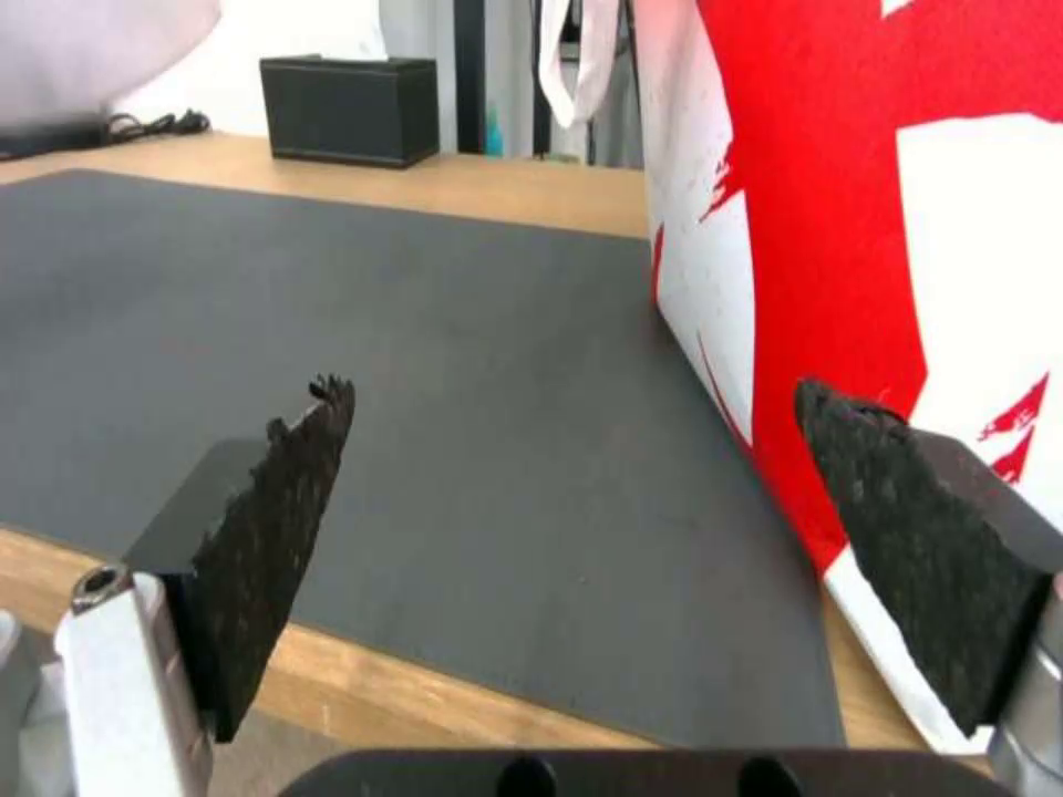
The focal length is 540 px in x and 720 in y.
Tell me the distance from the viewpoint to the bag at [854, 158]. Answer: 14.7cm
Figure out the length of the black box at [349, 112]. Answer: 22.8cm
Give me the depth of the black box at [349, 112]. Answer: 70.1cm
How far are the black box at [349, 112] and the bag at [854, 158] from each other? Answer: 68.5cm
